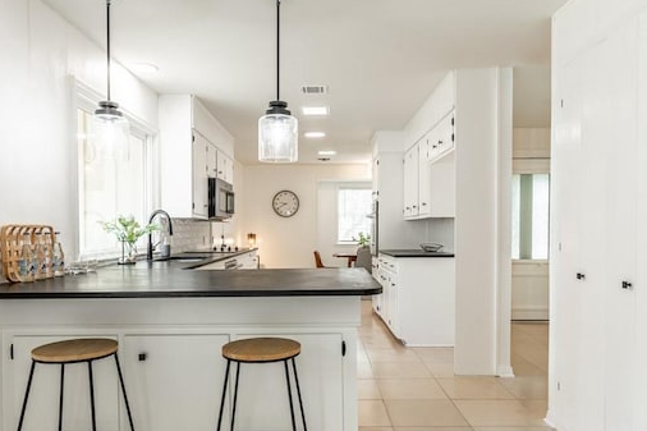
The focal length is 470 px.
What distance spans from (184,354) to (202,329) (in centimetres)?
15

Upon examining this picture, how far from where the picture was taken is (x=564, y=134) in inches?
110

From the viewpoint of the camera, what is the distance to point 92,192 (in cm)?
347

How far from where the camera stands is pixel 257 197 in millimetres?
9065

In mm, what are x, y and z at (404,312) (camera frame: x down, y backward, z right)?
(1004, -4806, 834)

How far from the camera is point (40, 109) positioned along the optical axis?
2.64m

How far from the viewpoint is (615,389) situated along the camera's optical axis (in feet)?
7.44

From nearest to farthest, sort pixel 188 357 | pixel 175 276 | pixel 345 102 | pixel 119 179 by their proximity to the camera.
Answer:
pixel 188 357, pixel 175 276, pixel 119 179, pixel 345 102

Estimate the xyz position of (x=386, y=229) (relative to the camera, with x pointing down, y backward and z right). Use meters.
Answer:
(0.20, -6.39, 0.86)

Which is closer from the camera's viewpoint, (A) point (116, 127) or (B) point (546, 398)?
(A) point (116, 127)

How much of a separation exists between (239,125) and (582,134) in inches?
164

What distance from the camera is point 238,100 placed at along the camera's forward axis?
187 inches

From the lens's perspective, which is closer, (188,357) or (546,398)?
(188,357)

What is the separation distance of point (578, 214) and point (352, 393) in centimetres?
159

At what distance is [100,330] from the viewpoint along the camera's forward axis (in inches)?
89.1

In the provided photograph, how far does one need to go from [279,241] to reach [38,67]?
6546 mm

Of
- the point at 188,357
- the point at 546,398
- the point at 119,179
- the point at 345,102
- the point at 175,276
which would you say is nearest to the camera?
the point at 188,357

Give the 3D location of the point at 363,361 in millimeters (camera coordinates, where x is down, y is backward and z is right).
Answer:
(1337, -4241, 367)

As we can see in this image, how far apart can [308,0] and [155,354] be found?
2.11 meters

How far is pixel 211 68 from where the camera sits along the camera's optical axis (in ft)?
12.5

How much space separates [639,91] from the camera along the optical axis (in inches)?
85.5

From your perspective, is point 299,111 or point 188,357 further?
point 299,111

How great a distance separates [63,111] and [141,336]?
1.55 m
